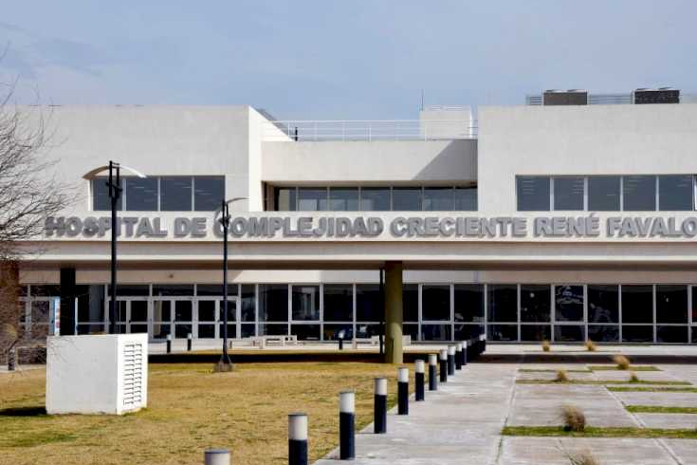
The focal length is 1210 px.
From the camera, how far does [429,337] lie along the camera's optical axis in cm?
5620

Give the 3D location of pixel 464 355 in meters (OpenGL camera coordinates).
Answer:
(3.51, -3.73, -36.52)

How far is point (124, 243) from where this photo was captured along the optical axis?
3659 cm

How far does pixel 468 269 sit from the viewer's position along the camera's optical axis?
4202 cm

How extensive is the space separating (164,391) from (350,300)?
29.7 m

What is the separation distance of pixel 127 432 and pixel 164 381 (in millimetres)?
12491

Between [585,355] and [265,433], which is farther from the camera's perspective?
[585,355]

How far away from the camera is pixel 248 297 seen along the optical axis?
2186 inches

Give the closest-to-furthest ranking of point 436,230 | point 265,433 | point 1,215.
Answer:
point 265,433
point 1,215
point 436,230

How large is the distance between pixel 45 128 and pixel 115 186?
19949 millimetres

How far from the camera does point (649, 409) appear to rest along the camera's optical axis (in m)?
21.3

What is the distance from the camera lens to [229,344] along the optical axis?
5371cm

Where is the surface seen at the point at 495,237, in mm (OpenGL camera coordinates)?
(4316, -153, -35307)

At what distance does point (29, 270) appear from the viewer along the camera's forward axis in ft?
143

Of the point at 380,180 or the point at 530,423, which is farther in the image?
the point at 380,180

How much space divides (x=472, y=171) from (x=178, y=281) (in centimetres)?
1657

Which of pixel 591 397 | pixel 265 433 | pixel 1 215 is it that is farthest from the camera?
pixel 591 397

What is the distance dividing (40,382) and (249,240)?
8.16 metres

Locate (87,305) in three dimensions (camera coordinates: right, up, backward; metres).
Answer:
(-12.16, -3.39, -56.56)

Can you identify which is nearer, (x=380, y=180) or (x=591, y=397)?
(x=591, y=397)

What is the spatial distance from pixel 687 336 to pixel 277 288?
19.2 meters

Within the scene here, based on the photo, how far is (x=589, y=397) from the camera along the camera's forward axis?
24.4 meters

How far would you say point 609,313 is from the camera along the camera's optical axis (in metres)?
55.6
